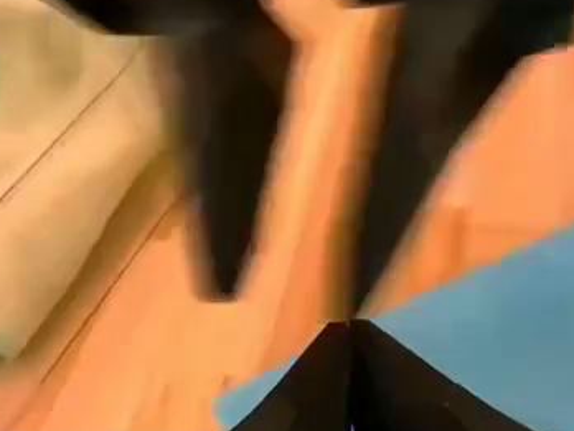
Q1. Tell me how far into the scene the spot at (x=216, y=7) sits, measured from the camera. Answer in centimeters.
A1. 10.6 cm

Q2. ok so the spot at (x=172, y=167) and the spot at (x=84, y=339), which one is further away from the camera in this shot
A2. the spot at (x=172, y=167)

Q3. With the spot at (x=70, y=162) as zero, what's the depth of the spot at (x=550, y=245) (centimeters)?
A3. -6.2 cm

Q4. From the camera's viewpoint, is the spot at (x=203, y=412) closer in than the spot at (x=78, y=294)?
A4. yes

